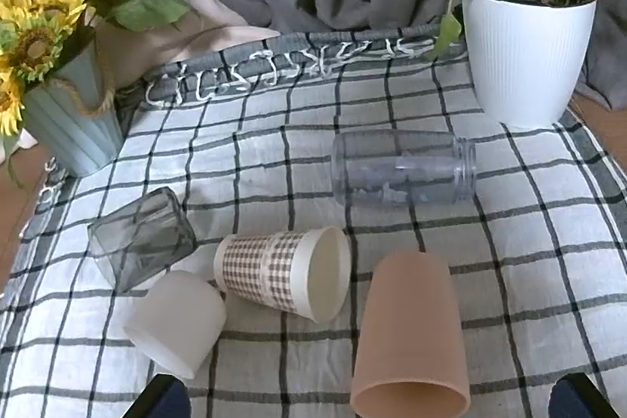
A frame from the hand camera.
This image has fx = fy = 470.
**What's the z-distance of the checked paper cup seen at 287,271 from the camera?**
32.1 centimetres

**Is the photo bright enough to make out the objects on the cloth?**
Yes, it's bright enough.

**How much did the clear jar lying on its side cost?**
I can't tell its price from the photo.

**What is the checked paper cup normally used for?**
It is normally used for holding drinks.

